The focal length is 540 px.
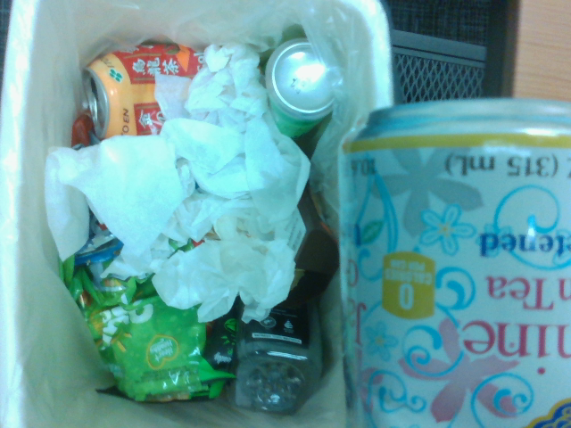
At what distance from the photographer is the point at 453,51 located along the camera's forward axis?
0.849 metres

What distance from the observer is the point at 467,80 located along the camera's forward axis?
856 millimetres
